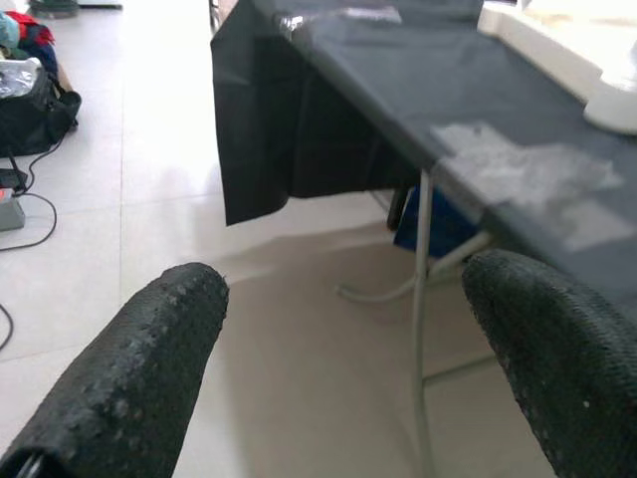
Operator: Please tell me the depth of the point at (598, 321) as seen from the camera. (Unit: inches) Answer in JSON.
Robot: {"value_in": 2.6}
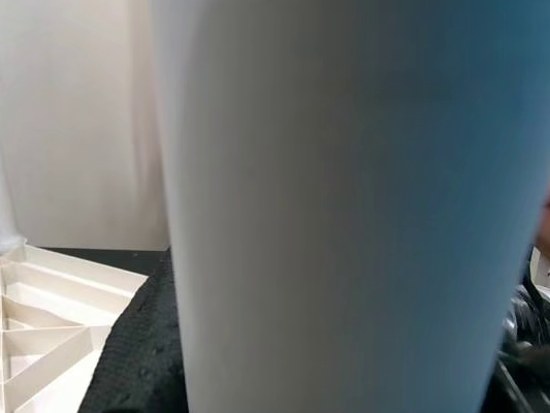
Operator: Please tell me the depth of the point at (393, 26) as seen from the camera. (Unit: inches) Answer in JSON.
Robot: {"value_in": 1.7}
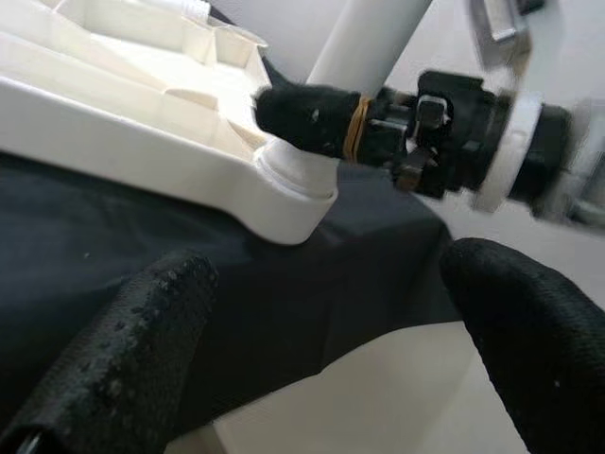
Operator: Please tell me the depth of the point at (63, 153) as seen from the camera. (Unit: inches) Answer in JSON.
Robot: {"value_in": 7.4}
